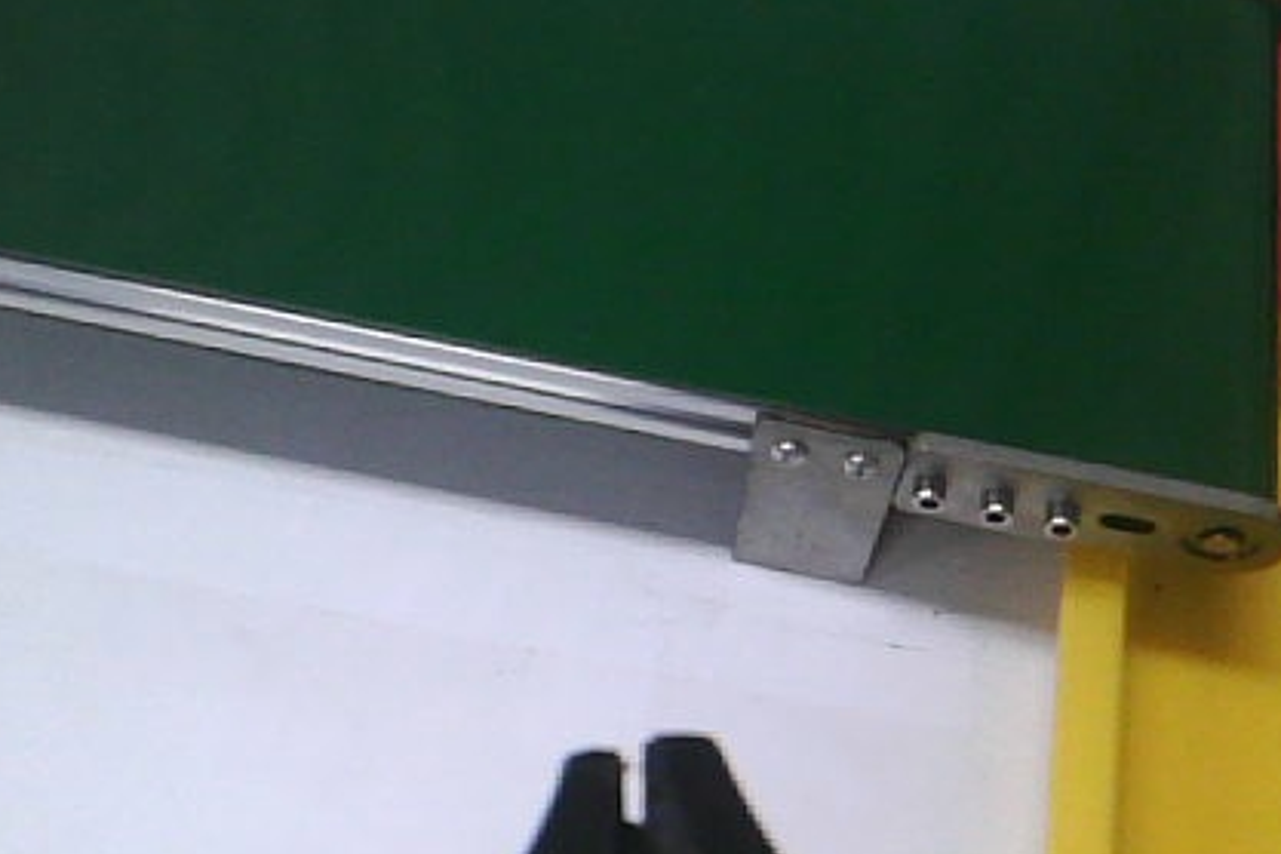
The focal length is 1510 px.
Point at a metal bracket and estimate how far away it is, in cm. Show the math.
Position in the image: (818, 483)
Endpoints: (748, 486), (887, 515)
Size in the image = sqrt((887 - 748)**2 + (515 - 486)**2) = 142 px
Real size ~ 3.2 cm
Depth = focal length * real size / size in the image = 1510 * 3.2 / 142 = 34.0 cm
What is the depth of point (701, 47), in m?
0.376
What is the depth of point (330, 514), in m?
0.389
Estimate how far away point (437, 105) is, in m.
0.365
